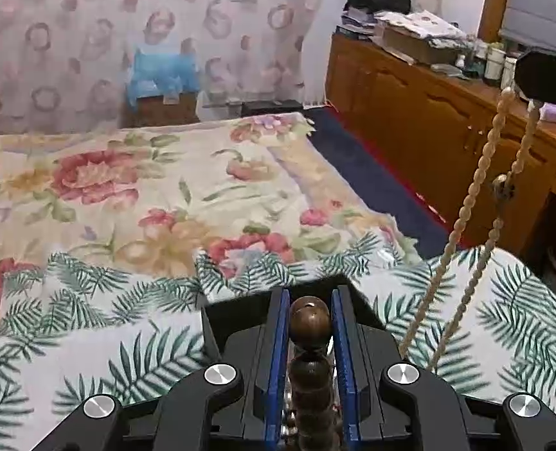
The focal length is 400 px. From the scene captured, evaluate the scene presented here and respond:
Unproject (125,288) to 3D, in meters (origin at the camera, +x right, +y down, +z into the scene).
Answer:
(-0.293, 0.122, 0.712)

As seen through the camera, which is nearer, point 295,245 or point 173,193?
point 295,245

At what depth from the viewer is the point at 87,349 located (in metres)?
0.306

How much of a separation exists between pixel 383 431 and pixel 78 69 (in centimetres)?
206.0

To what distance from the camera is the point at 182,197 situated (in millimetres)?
1021

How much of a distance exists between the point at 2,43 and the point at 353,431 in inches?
82.79

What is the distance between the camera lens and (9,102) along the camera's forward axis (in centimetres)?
158.9

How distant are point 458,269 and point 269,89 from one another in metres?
1.898

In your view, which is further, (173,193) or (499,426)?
(173,193)

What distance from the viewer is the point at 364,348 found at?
9.1 centimetres

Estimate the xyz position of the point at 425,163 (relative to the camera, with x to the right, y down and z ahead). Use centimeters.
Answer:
(65.6, -27.5, 166.8)

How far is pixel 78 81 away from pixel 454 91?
1757 millimetres

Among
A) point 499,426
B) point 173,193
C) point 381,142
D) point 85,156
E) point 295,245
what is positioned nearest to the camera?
point 499,426

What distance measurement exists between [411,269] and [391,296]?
0.051 m

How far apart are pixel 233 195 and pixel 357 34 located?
4.817 feet

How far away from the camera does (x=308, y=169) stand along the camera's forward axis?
1.195 meters

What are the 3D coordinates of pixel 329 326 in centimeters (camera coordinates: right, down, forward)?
(1.4, 2.9, 11.1)

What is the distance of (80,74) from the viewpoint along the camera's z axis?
5.538 feet

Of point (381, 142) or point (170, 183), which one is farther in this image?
point (381, 142)

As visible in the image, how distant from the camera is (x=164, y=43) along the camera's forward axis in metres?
1.802

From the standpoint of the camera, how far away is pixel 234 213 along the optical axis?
3.183 ft

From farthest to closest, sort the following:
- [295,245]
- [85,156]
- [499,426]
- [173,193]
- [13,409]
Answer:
[85,156] → [173,193] → [295,245] → [13,409] → [499,426]

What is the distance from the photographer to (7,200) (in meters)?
0.886
